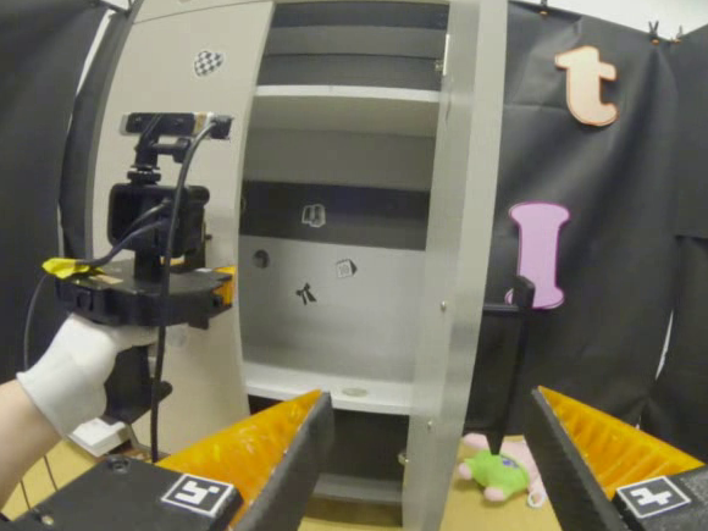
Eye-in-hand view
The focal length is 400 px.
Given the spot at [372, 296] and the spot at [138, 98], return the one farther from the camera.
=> Looks like the spot at [372, 296].
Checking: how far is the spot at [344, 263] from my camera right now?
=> Close to 830 millimeters.
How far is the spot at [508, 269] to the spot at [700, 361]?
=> Straight line: 658 millimeters.
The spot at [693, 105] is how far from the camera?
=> Approximately 716 millimeters.
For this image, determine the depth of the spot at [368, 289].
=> Looks like 833 millimeters.
